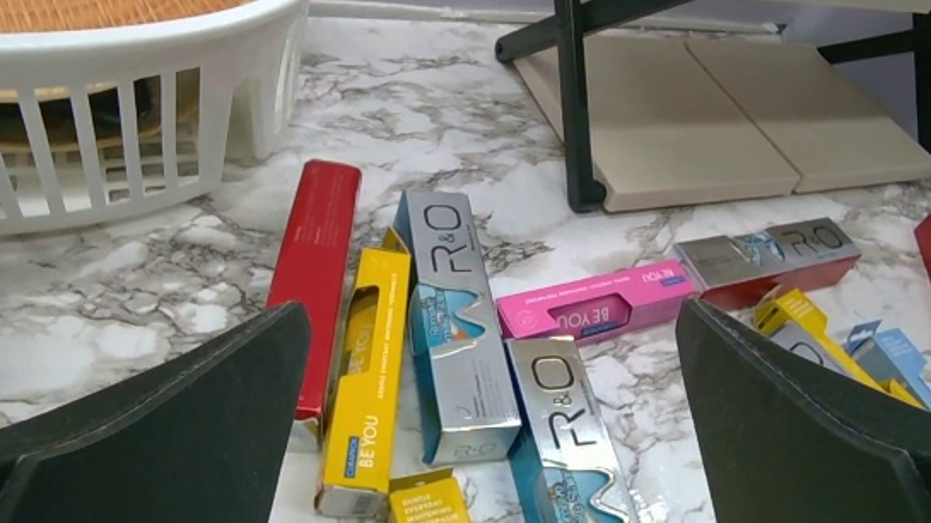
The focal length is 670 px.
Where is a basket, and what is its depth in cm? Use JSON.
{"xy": [99, 123], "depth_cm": 37.6}
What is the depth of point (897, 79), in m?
0.86
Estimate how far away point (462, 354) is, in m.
0.40
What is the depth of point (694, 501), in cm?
42.3
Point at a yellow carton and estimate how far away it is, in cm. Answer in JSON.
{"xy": [359, 443], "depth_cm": 34.8}
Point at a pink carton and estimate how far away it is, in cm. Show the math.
Location: (598, 308)
Edge pixels: (591, 277), (605, 339)
Size in pixels = √((605 − 591)² + (339 − 277)²) = 64 px
True size ≈ 4.7 cm
Distance = focal length × true size ÷ size in pixels = 670 × 4.7 ÷ 64 = 49.2 cm
